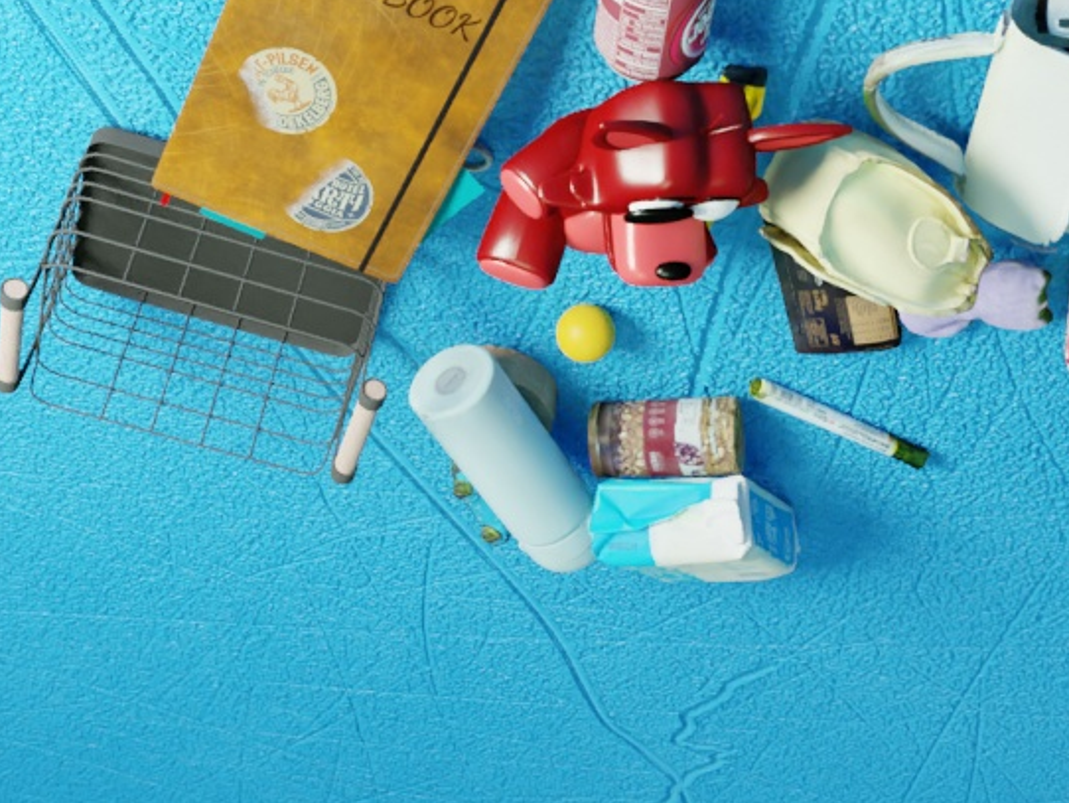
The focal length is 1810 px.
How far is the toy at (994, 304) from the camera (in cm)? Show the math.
Edge pixels: (900, 314), (1048, 301)
Real span ≈ 9.6 cm
Span in pixels = sqrt((1048 - 900)^2 + (314 - 301)^2) = 149 px
Distance = focal length * real span / span in pixels = 1810 * 9.6 / 149 = 116.6 cm
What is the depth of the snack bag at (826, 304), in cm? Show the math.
Edge pixels: (775, 269), (901, 338)
Real span ≈ 9.3 cm
Span in pixels = sqrt((901 - 775)^2 + (338 - 269)^2) = 144 px
Distance = focal length * real span / span in pixels = 1810 * 9.3 / 144 = 116.9 cm
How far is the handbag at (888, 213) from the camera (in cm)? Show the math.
Edge pixels: (766, 167), (981, 275)
Real span ≈ 14.0 cm
Span in pixels = sqrt((981 - 766)^2 + (275 - 167)^2) = 241 px
Distance = focal length * real span / span in pixels = 1810 * 14.0 / 241 = 105.1 cm
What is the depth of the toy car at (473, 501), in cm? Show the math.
Edge pixels: (451, 466), (507, 541)
Real span ≈ 7.1 cm
Span in pixels = sqrt((507 - 451)^2 + (541 - 466)^2) = 94 px
Distance = focal length * real span / span in pixels = 1810 * 7.1 / 94 = 136.7 cm
